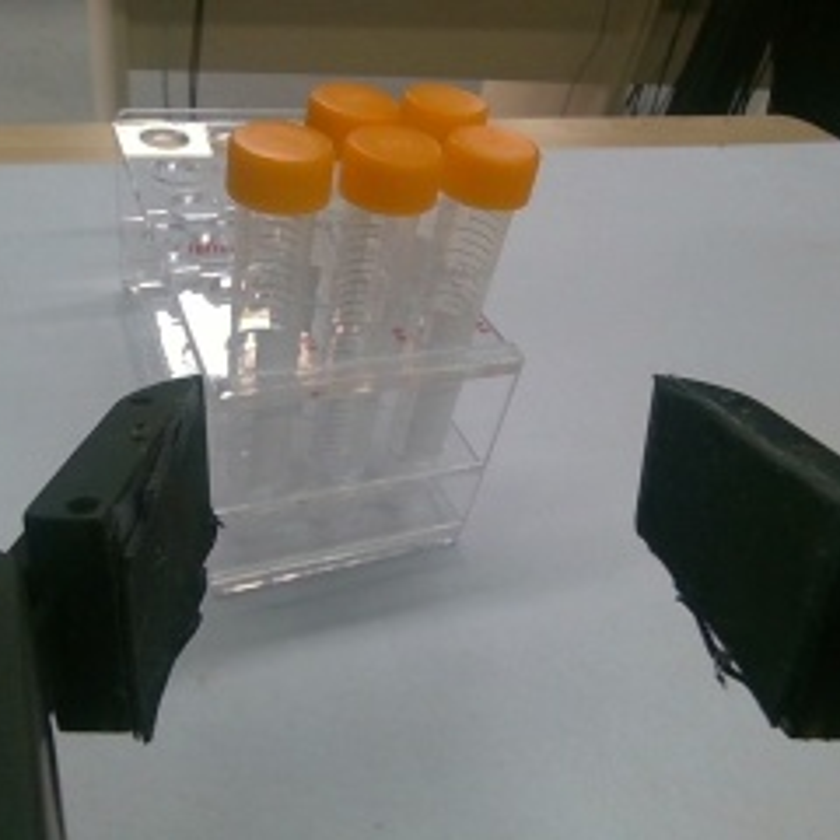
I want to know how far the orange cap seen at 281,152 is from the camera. Approximately 5.7 inches.
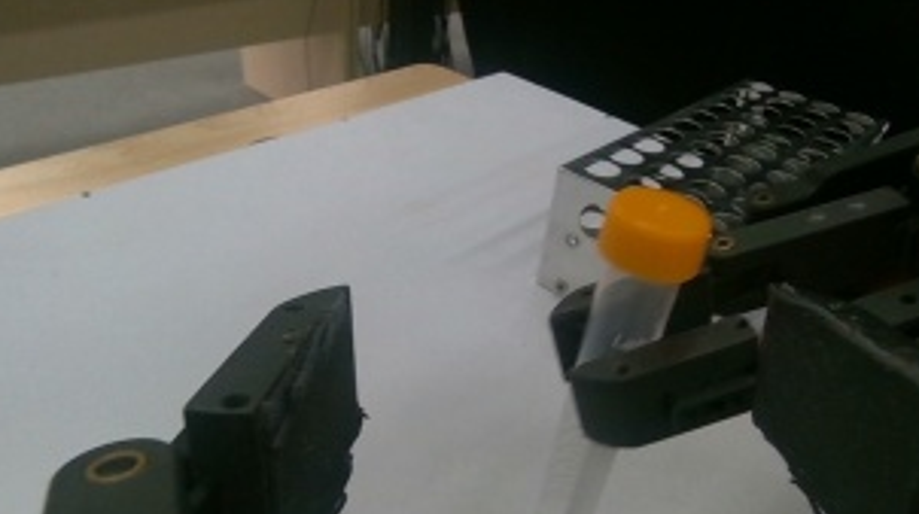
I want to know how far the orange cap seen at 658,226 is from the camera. Approximately 4.8 inches.
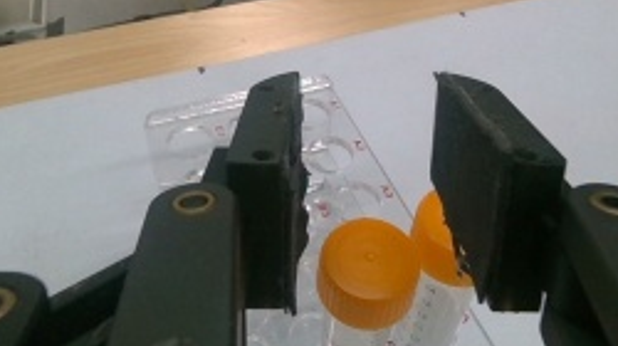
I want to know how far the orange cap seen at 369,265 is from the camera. Approximately 4.3 inches.
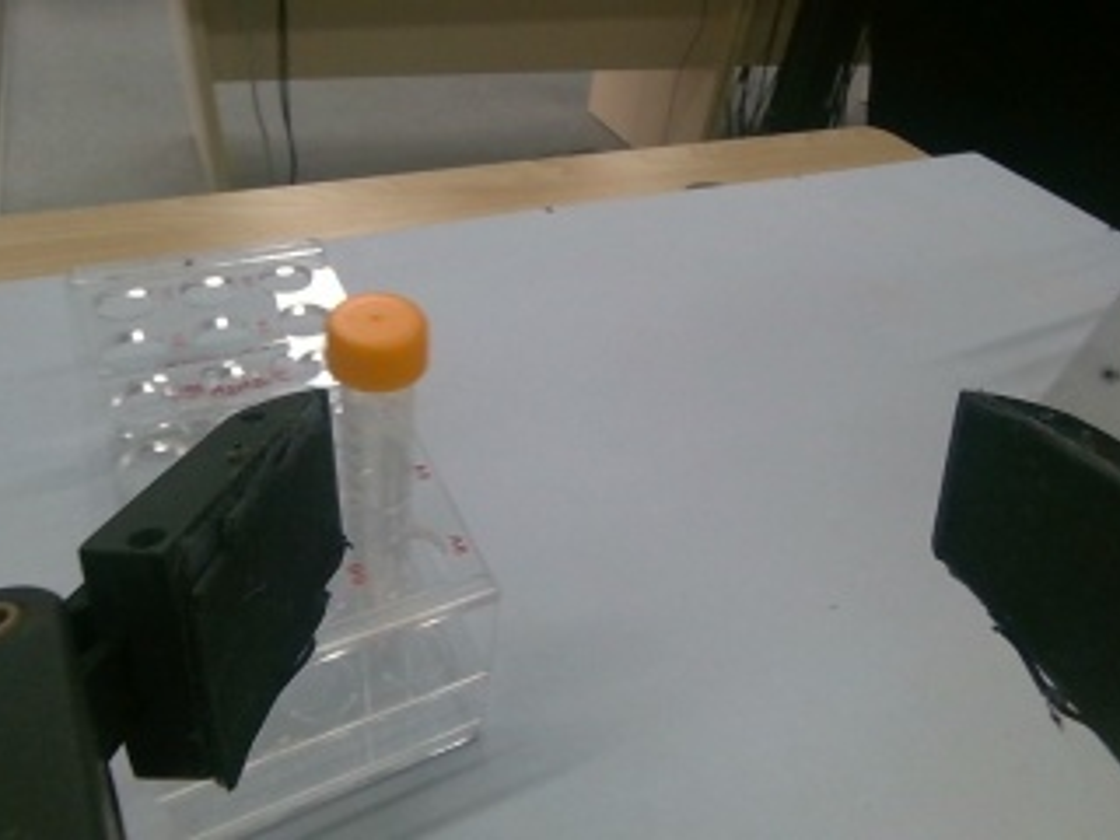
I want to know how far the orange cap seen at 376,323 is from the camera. Approximately 6.1 inches.
